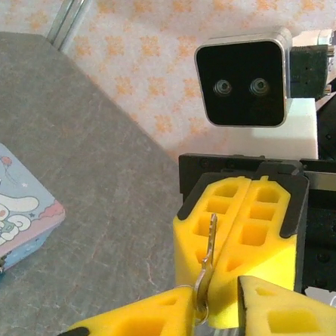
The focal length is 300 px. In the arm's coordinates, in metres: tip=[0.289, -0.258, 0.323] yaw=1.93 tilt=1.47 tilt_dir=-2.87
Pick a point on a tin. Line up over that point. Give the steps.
Tin: at (11, 215)
Where the gripper would land: (215, 291)
Offset right in the image: about -0.086 m
Offset up in the image: about 0.178 m
Image right, in the arm's axes = (cos(yaw), sin(yaw)) = (cos(1.93), sin(1.93)) = (-0.352, 0.936)
Image up, in the arm's axes = (-sin(yaw), cos(yaw)) = (-0.936, -0.352)
Move = offset right * image right + offset up * image up = -0.086 * (-0.352, 0.936) + 0.178 * (-0.936, -0.352) = (-0.136, -0.143) m
New position = tip + move = (0.289, -0.258) + (-0.136, -0.143) = (0.153, -0.401) m
Length of the move = sqrt((-0.136)^2 + (-0.143)^2) = 0.197 m
Lined up to begin with (within 0.02 m)? 0.197 >= 0.02, so no
